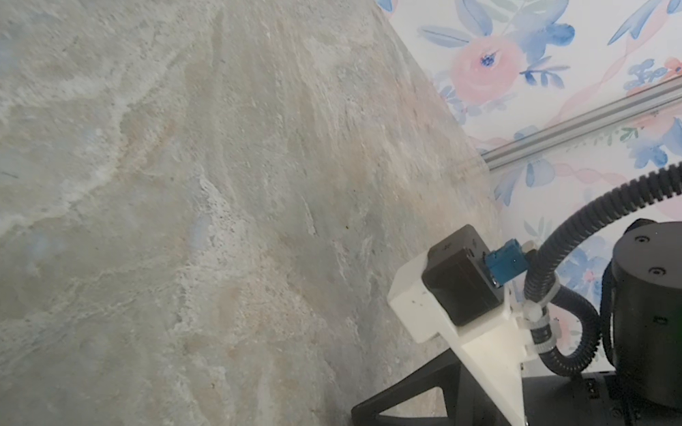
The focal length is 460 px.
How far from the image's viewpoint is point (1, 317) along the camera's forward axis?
0.541 feet

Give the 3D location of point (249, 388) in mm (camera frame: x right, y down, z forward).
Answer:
(-41, 80, 230)

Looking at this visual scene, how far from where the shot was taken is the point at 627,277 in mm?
167

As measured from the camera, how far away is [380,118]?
47.6 centimetres

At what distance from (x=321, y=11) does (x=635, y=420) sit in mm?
383

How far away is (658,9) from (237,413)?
2.523ft

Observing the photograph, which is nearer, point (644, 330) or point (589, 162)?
point (644, 330)

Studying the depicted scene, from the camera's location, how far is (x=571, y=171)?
2.770ft

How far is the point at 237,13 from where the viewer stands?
320 millimetres

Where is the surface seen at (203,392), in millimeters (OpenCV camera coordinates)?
(-56, 73, 210)

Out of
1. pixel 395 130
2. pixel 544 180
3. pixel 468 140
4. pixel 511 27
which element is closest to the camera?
pixel 395 130

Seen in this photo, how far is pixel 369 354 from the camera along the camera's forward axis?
0.324 m

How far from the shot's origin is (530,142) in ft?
2.878

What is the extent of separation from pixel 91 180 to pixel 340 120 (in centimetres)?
22.2

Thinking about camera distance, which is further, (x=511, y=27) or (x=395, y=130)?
(x=511, y=27)

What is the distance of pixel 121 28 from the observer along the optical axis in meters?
0.241

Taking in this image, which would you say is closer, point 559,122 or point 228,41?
point 228,41

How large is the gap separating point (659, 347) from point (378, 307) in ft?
0.719

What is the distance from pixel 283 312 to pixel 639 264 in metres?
0.185

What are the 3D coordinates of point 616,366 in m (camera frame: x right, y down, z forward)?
(0.132, 0.069, 0.193)

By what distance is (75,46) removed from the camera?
21.9cm

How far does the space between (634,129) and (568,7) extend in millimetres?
315

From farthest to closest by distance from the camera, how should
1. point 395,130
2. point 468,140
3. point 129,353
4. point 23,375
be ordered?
point 468,140 → point 395,130 → point 129,353 → point 23,375
